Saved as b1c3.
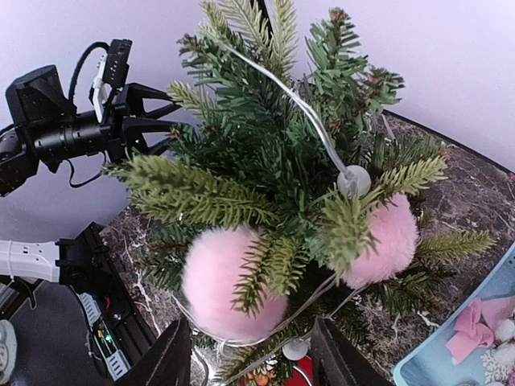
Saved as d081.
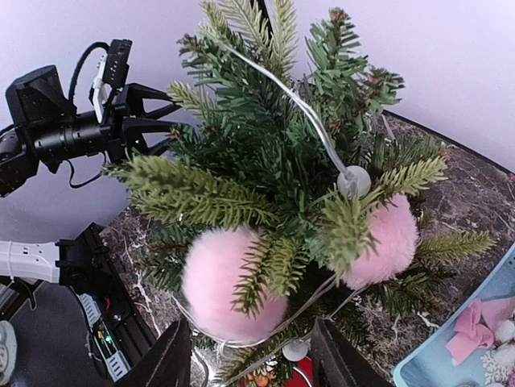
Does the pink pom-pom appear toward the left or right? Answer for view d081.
Right
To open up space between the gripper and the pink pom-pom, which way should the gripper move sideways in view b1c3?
Left
